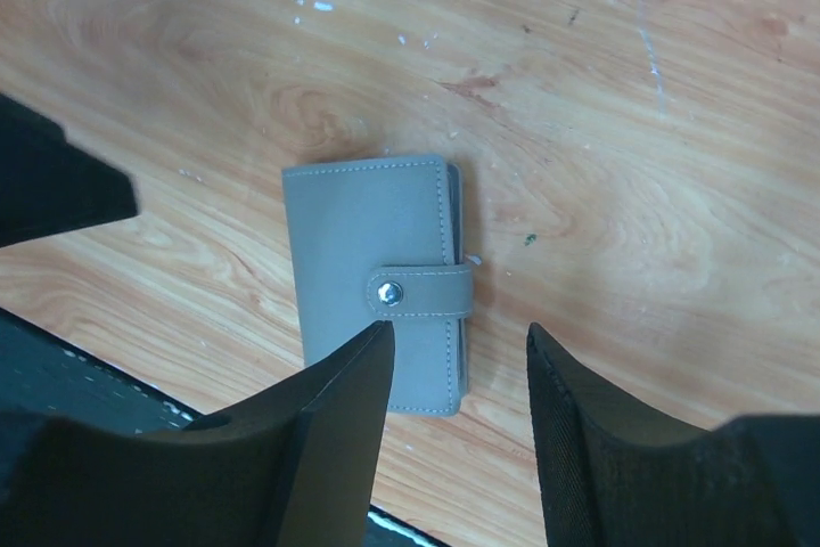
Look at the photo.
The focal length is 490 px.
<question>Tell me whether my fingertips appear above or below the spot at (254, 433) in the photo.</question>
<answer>above</answer>
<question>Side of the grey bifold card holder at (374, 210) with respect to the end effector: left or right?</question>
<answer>left</answer>
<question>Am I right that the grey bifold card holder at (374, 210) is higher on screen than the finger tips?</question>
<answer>yes</answer>
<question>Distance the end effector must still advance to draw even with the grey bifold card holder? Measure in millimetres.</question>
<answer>62 millimeters</answer>
